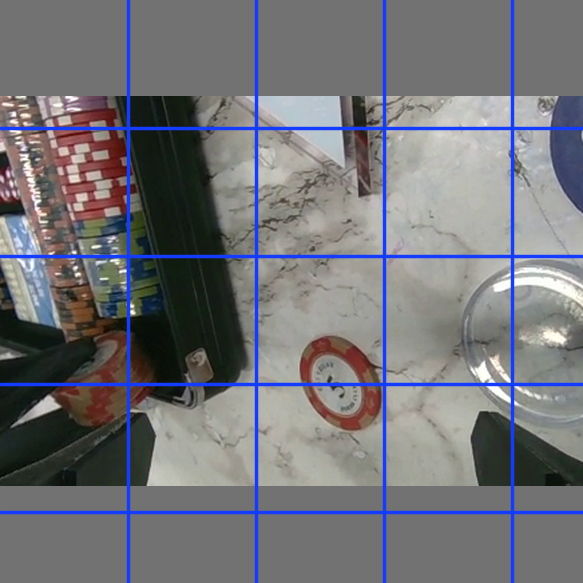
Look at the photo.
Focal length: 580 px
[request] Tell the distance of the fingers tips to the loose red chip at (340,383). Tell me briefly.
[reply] The loose red chip at (340,383) sits 0.08 m from the gripper's fingertips.
